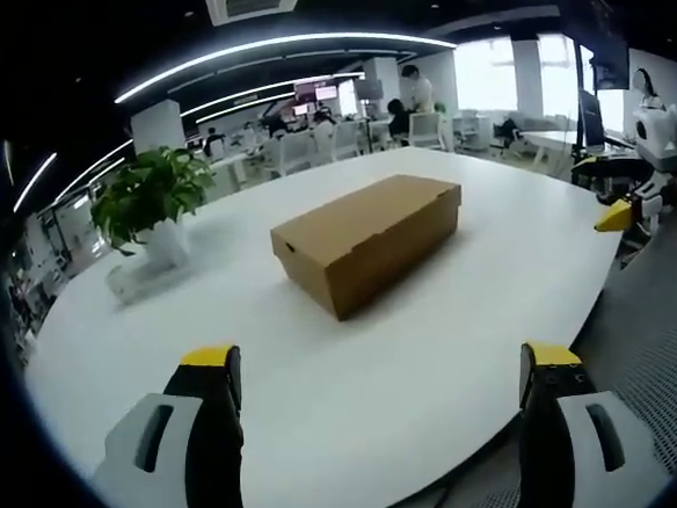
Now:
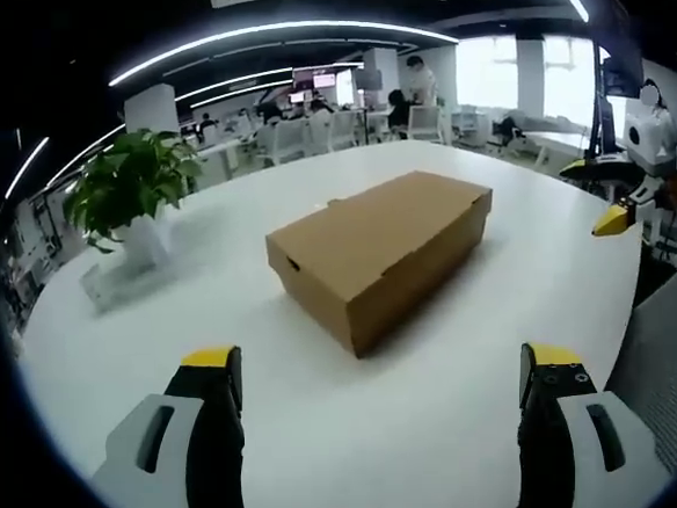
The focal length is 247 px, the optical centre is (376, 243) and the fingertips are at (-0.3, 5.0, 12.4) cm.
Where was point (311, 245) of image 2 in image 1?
[304, 232]
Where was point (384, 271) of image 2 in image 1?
[354, 247]
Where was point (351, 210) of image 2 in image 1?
[338, 208]
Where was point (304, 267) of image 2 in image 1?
[297, 248]
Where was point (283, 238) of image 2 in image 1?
[283, 230]
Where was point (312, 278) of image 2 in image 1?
[303, 255]
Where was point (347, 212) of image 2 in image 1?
[334, 210]
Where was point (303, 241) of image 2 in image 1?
[298, 230]
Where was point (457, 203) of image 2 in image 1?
[425, 199]
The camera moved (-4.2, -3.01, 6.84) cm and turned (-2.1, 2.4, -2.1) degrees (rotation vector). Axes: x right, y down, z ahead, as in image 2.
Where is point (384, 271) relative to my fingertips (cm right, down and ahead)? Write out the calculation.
Same point in image 1: (354, 247)
Lens distortion: small
With the camera's turn undone = (354, 247) rotated by (2.1, -2.4, 2.1) degrees = (344, 237)
Disparity in x = 344 - 384 = -40 px
Pixels from centre = 344 - 376 = -32 px
Depth = (focal length · move right - pixels from centre · move ahead) / disparity = (247 · (-4.2) - (-32) · 6.84) / (-40) = (-1037.4 - (-218.88)) / (-40) = -818.52 / (-40) = 20.5 cm
Right of the camera = (x - centre x) · depth / focal length = (384 - 376) · 20.5 / 247 = 0.7 cm
Down from the camera = (y - centre y) · depth / focal length = (271 - 243) · 20.5 / 247 = 2.3 cm
Offset = (right, down, depth) - fingertips = (0.7, 2.3, 20.5) - (-0.3, 5.0, 12.4) = (1.0, -2.7, 8.1) cm
If I closed now, would that point be between the fingertips? no
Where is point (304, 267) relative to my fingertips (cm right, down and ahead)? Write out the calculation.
Same point in image 1: (297, 248)
Lens distortion: small
With the camera's turn undone = (297, 248) rotated by (2.1, -2.4, 2.1) degrees = (285, 236)
Disparity in y = 236 - 267 = -31 px
Pixels from centre = 236 - 243 = -7 px
Depth = (focal length · move down - pixels from centre · move ahead) / disparity = (247 · (-3.01) - (-7) · 6.84) / (-31) = (-743.47 - (-47.88)) / (-31) = -695.59 / (-31) = 22.4 cm
Right of the camera ≈ -6.8 cm
Down from the camera ≈ 2.3 cm
Offset = (right, down, depth) - fingertips = (-6.8, 2.3, 22.4) - (-0.3, 5.0, 12.4) = (-6.5, -2.7, 10.0) cm
If I closed now, would that point be between the fingertips? no
